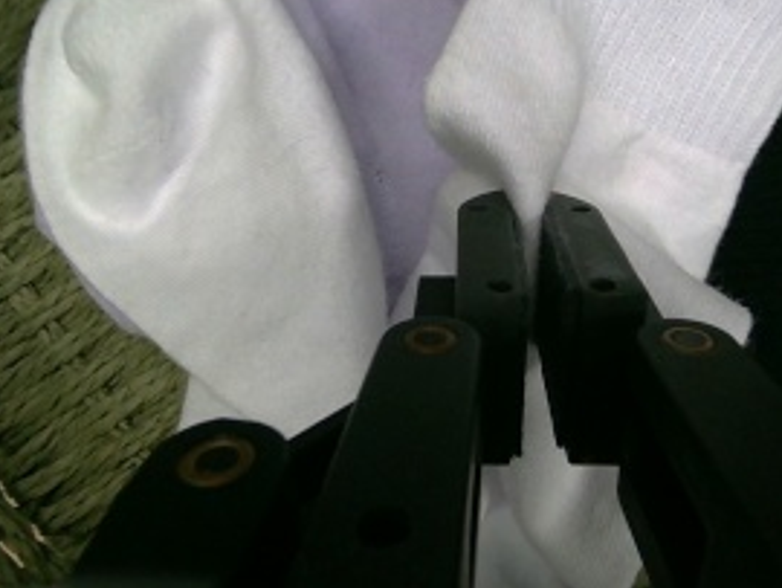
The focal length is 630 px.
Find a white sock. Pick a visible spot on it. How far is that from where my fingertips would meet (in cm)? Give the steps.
Where the fingertips would meet: at (537, 257), depth: about 11.2 cm
White sock: at (201, 195), depth: about 13.0 cm
Forward = object depth - fingertip depth = 13.0 - 11.2 = 1.8 cm
Right of the fingertips: about -6.8 cm
Down from the fingertips: about -1.3 cm
Total distance = sqrt(forward^2 + right^2 + down^2) = sqrt(1.8^2 + (-6.8)^2 + (-1.3)^2) = 7.2 cm
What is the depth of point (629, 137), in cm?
12.5
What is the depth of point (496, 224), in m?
0.105
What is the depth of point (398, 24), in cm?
14.4
